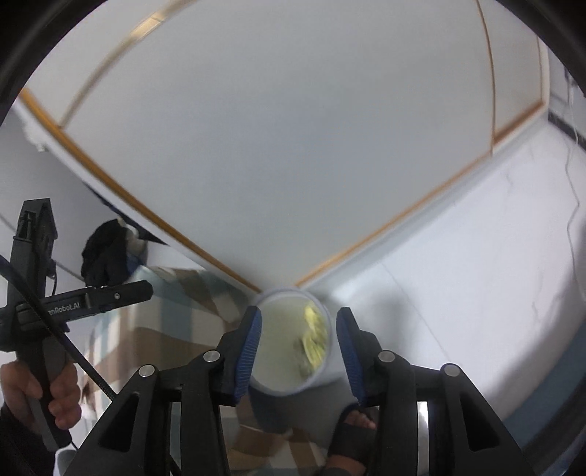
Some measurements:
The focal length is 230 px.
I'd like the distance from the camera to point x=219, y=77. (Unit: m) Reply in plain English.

It's about 0.185 m away.

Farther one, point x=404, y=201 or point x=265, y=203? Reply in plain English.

Point x=404, y=201 is the farther one.

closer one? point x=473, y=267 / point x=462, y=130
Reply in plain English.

Point x=462, y=130, it seems.

